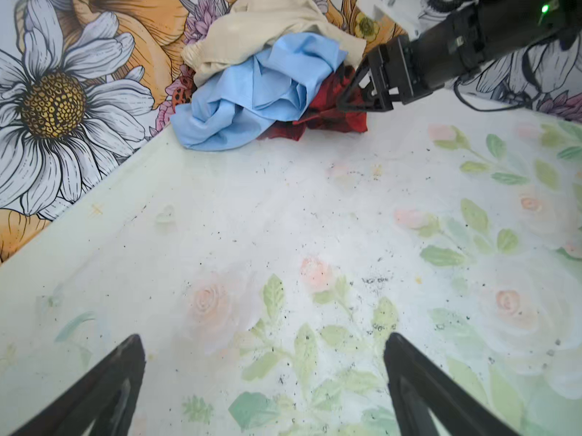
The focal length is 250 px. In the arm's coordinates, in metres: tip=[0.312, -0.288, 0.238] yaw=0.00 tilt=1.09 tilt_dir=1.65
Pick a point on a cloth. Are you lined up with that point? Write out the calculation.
Cloth: at (265, 89)
Where the gripper would land, going straight down: (293, 380)
Offset right in the image: about -0.014 m
Offset up in the image: about 0.360 m
Image right, in the arm's axes = (cos(yaw), sin(yaw)) = (cos(0.00), sin(0.00)) = (1.000, 0.000)
Image up, in the arm's axes = (-sin(yaw), cos(yaw)) = (0.000, 1.000)
Move = offset right * image right + offset up * image up = -0.014 * (1.000, 0.000) + 0.360 * (0.000, 1.000) = (-0.014, 0.360) m
Goal = tip + move = (0.312, -0.288) + (-0.014, 0.360) = (0.298, 0.072) m
Length of the move = sqrt((-0.014)^2 + 0.360^2) = 0.360 m
Lined up (within 0.02 m)? 0.360 >= 0.02, so no
